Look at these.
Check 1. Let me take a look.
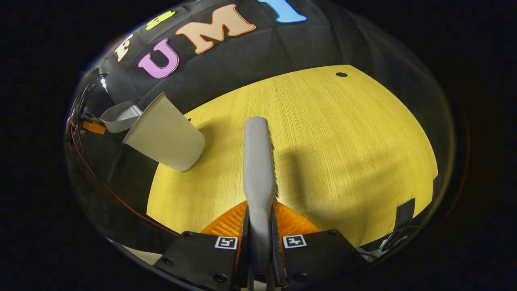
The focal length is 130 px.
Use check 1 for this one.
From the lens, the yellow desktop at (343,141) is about 9.8 inches away.
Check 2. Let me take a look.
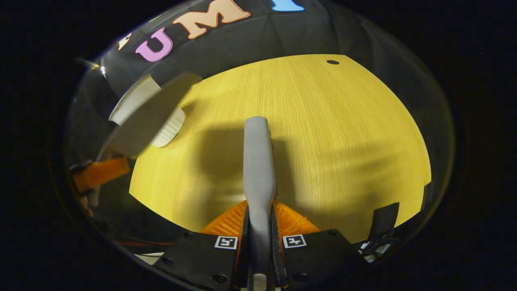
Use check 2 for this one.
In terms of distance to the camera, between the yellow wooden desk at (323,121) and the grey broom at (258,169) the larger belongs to the yellow wooden desk.
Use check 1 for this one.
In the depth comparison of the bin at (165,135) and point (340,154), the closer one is point (340,154).
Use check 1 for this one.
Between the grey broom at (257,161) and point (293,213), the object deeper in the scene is the grey broom at (257,161).
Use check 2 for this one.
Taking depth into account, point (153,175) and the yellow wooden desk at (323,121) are 20.3 inches apart.
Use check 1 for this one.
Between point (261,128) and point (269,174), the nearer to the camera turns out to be point (269,174).
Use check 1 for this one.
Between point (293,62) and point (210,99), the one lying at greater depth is point (210,99).
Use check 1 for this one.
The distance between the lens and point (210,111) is 23.3 inches.
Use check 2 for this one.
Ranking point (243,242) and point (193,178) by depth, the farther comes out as point (193,178).
